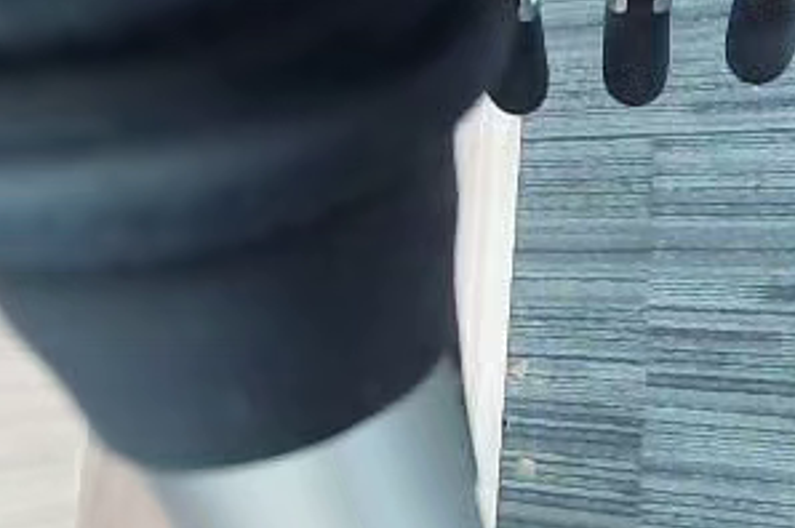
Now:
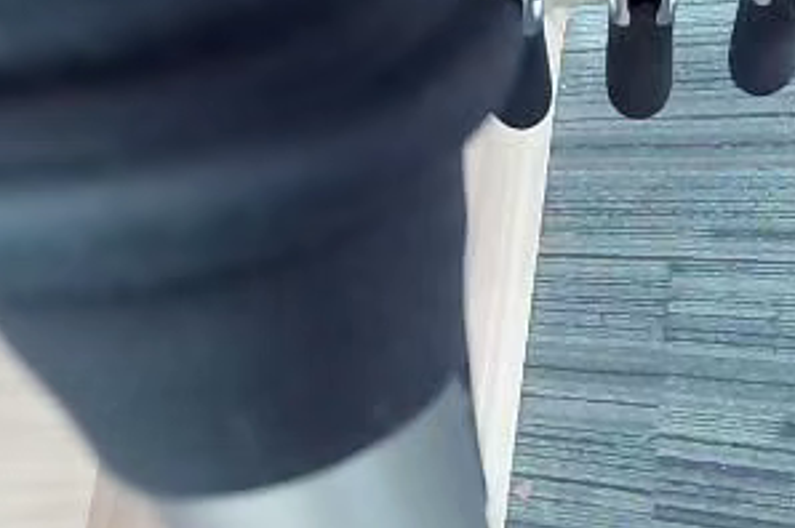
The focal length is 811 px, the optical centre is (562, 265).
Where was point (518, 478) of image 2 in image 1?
[514, 359]
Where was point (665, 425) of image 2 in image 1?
[655, 297]
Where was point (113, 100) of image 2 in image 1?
on the gripper
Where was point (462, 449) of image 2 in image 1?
on the gripper
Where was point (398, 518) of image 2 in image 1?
on the gripper
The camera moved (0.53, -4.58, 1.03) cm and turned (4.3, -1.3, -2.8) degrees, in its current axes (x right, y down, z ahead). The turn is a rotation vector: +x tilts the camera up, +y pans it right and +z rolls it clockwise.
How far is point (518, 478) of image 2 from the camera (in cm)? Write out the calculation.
Same point in image 1: (514, 359)
Lens distortion: small
Without the rotation = (514, 359) rotated by (-4.3, 1.3, 2.8) degrees = (526, 419)
Disparity in y = 419 - 478 = -59 px
Pixels from centre = 419 - 265 = 154 px
Depth = (focal length × move down - pixels from centre × move ahead) / disparity = (811 × (-4.58) - 154 × 1.03) / (-59) = (-3714.38 - 158.62) / (-59) = -3873 / (-59) = 65.6 cm
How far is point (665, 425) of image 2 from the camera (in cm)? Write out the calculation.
Same point in image 1: (655, 297)
Lens distortion: small
Without the rotation = (655, 297) rotated by (-4.3, 1.3, 2.8) degrees = (671, 363)
Disparity in y = 363 - 425 = -62 px
Pixels from centre = 363 - 265 = 98 px
Depth = (focal length × move down - pixels from centre × move ahead) / disparity = (811 × (-4.58) - 98 × 1.03) / (-62) = (-3714.38 - 100.94) / (-62) = -3815.32 / (-62) = 61.5 cm
